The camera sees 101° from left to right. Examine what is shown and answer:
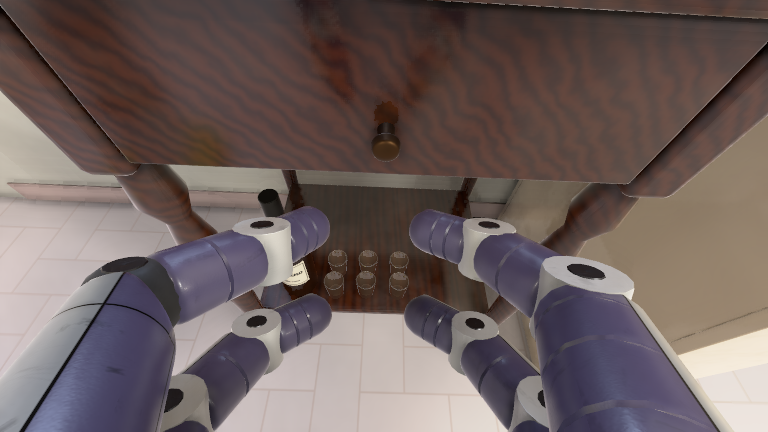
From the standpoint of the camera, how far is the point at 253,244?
0.135 metres

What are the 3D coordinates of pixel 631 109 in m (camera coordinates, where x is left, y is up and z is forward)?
(-0.174, 0.075, 0.222)

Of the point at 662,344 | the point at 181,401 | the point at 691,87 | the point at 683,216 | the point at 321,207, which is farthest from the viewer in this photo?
the point at 321,207

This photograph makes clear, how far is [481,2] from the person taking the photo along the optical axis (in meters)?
0.156

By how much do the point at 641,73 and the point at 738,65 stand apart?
0.056 meters

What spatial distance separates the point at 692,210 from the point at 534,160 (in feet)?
1.101

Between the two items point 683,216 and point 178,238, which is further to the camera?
point 683,216

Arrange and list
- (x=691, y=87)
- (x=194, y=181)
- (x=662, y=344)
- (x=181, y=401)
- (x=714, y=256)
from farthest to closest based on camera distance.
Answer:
(x=194, y=181) > (x=714, y=256) > (x=691, y=87) > (x=181, y=401) > (x=662, y=344)

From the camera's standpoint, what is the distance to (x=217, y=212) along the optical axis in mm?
1080

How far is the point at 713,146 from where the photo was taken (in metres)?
0.244

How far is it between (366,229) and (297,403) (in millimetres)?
448

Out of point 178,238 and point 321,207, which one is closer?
point 178,238

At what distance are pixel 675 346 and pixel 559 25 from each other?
1.635ft

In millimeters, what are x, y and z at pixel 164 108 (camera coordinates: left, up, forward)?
(159, 78, 228)

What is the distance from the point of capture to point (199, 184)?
1.013 m

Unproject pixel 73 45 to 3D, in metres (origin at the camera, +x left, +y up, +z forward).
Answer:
(0.190, 0.104, 0.194)

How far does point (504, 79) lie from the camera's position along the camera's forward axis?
8.11 inches

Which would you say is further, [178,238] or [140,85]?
[178,238]

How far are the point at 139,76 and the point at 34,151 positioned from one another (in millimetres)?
1104

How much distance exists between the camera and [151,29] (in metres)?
0.185

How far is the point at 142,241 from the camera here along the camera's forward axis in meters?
1.001

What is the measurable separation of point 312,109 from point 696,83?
0.256 metres

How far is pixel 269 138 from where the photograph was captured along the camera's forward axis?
0.249 metres
